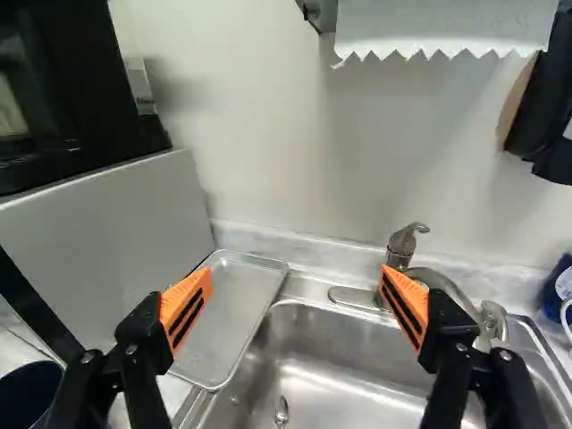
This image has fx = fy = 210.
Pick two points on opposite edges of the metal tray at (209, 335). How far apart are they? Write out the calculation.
Physical span ≈ 30.1 cm
Edges: (187, 380), (250, 254)
Span in pixels = √((250 - 187)² + (380 - 254)²) = 141 px
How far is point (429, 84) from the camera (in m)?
0.336
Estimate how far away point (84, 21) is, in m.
0.264
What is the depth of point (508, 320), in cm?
41.0
